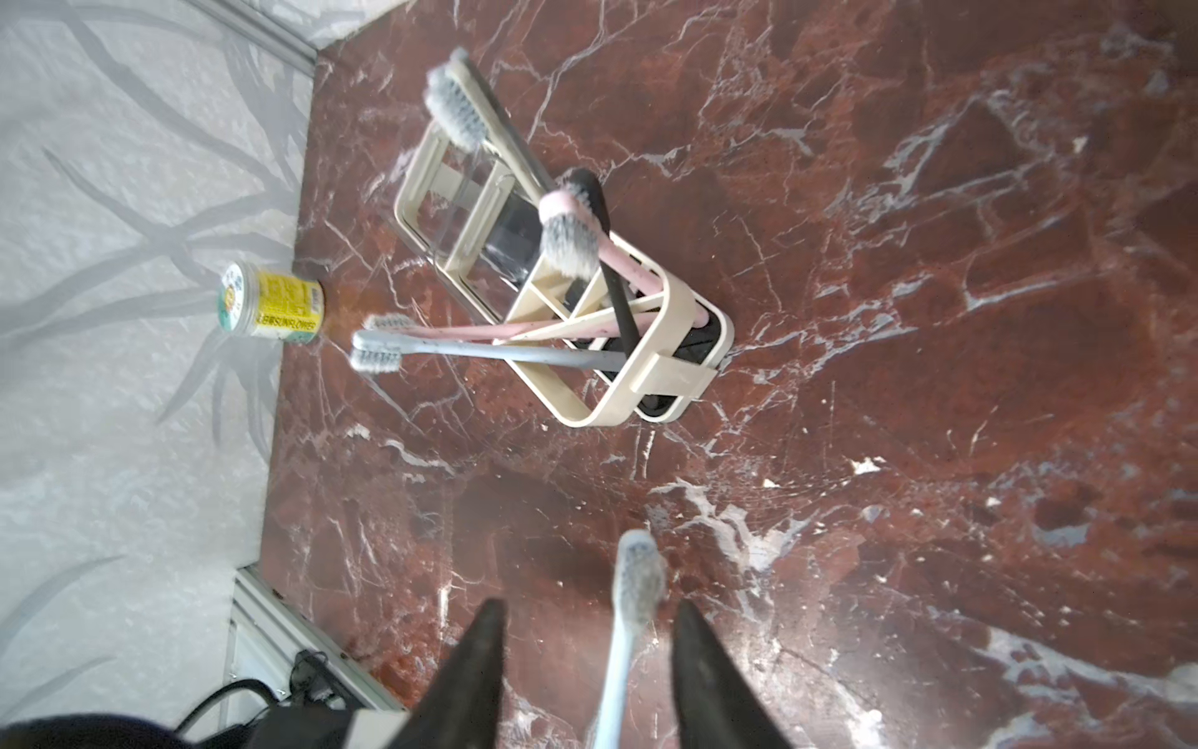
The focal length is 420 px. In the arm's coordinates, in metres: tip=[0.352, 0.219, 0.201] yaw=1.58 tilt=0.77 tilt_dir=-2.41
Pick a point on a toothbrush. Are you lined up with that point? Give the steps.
Toothbrush: at (380, 347)
Going straight down, the gripper lands at: (758, 493)
Gap right in the image ≈ -0.121 m
Gap up in the image ≈ 0.070 m
Image right, in the arm's axes = (cos(yaw), sin(yaw)) = (cos(1.58), sin(1.58)) = (-0.009, 1.000)
Image up, in the arm's axes = (-sin(yaw), cos(yaw)) = (-1.000, -0.009)
Move = gap right × image right + gap up × image up = -0.121 × (-0.009, 1.000) + 0.070 × (-1.000, -0.009) = (-0.069, -0.122) m
Target = tip + move = (0.352, 0.219) + (-0.069, -0.122) = (0.283, 0.097) m
Distance to move = √((-0.069)² + (-0.122)²) = 0.140 m
Lined up (within 0.02 m)? 0.140 ≥ 0.02, so no
